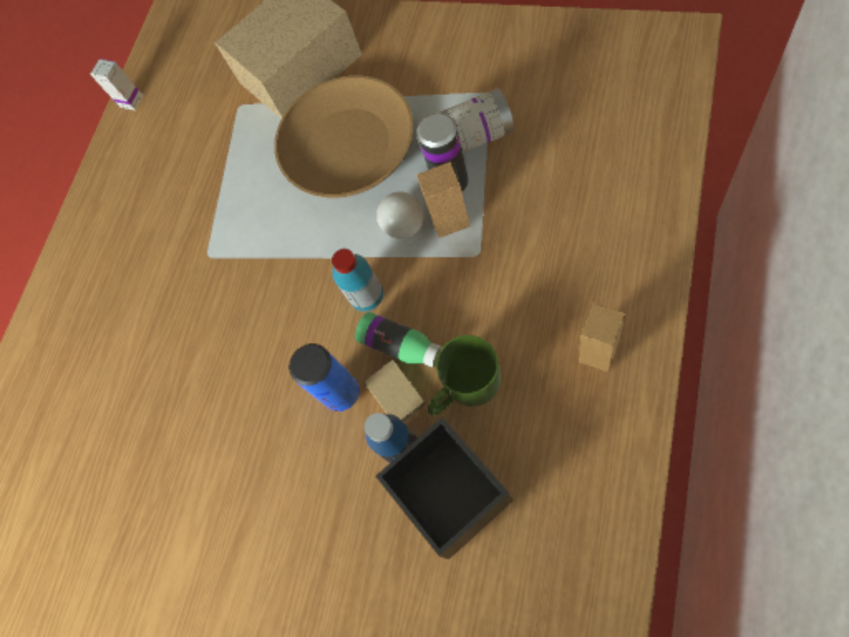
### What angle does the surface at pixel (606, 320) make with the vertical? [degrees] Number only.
90

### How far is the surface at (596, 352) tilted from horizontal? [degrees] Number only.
90

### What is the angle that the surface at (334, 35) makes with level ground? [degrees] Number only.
89

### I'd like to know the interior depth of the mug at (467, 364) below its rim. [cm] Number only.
6.0

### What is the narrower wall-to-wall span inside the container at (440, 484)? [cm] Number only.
9.4

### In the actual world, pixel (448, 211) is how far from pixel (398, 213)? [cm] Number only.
6.9

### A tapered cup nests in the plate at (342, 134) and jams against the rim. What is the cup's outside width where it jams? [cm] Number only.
21.2

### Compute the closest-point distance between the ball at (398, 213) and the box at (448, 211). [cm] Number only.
0.7

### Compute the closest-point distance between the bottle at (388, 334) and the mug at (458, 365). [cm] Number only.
1.4

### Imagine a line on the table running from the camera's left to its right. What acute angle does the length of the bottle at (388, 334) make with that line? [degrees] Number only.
26

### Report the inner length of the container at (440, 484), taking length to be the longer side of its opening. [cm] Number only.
10.7

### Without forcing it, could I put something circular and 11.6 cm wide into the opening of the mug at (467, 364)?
No.

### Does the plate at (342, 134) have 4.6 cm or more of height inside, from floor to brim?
No.

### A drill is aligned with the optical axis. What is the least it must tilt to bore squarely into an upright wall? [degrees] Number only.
66

